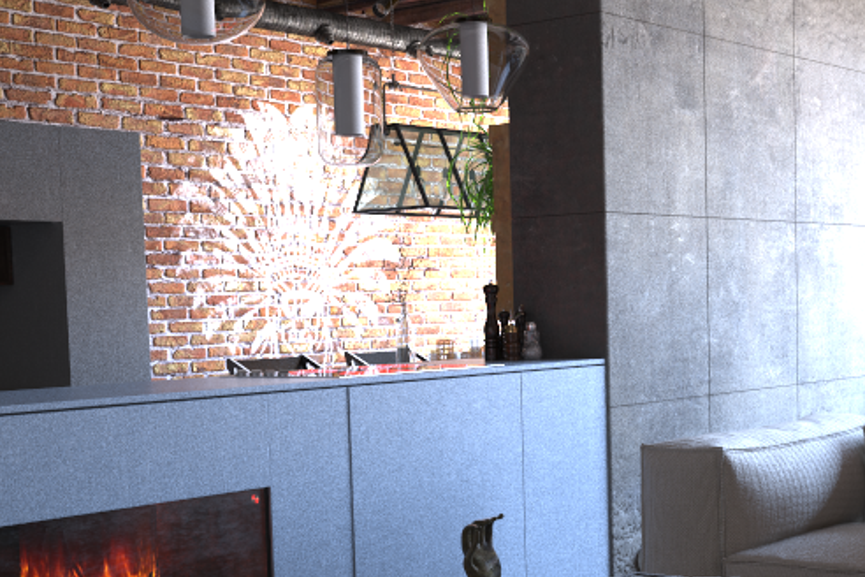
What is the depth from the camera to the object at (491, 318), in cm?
548.9
